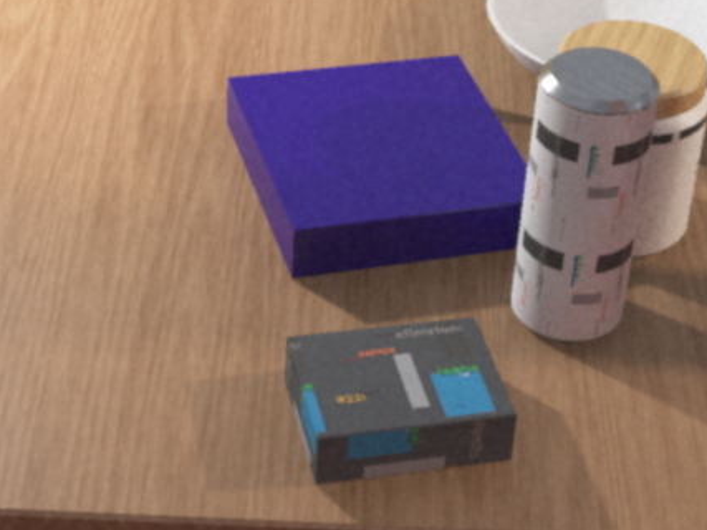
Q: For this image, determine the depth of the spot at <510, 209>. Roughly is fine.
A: 0.93 meters
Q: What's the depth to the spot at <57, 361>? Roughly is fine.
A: 0.86 meters
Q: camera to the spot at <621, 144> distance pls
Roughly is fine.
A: 0.82 meters
